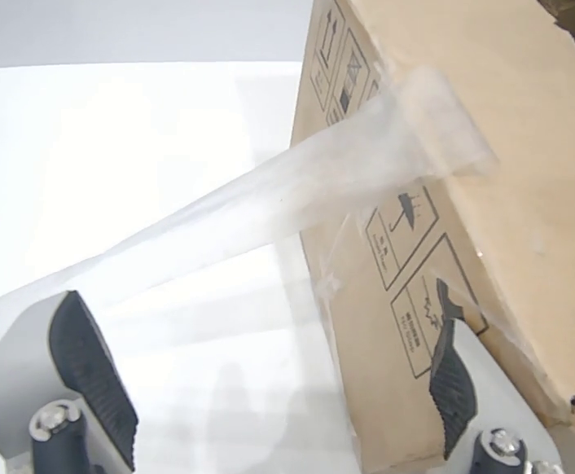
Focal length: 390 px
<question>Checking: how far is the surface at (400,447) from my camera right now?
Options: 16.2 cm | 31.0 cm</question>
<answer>16.2 cm</answer>
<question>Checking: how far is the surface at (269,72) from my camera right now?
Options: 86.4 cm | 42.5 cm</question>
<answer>42.5 cm</answer>
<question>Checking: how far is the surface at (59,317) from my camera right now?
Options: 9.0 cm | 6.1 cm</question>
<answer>9.0 cm</answer>
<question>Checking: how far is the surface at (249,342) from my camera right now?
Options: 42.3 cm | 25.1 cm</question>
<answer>25.1 cm</answer>
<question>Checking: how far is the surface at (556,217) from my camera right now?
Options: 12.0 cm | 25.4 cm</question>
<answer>12.0 cm</answer>
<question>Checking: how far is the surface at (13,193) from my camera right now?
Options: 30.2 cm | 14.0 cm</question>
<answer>30.2 cm</answer>
